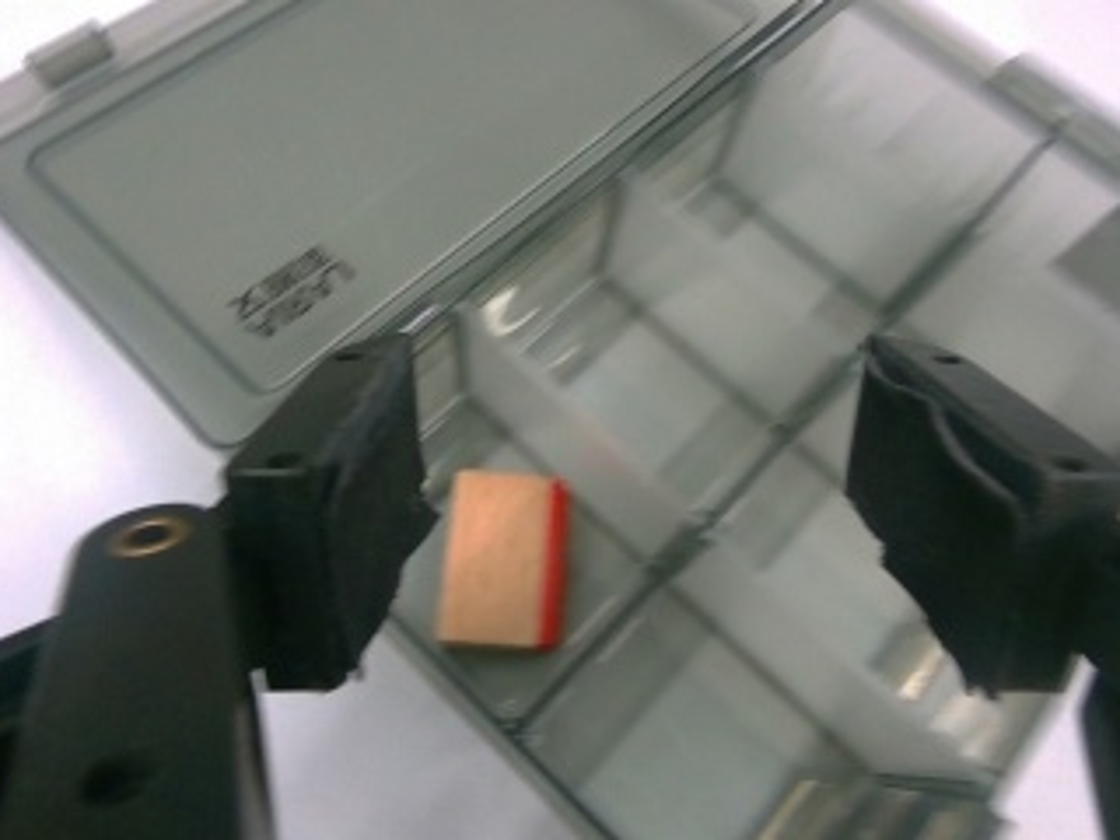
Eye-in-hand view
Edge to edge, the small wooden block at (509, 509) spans 2 cm.
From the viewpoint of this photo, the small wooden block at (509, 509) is 16 cm away.
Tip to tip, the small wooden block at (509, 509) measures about 4 cm.
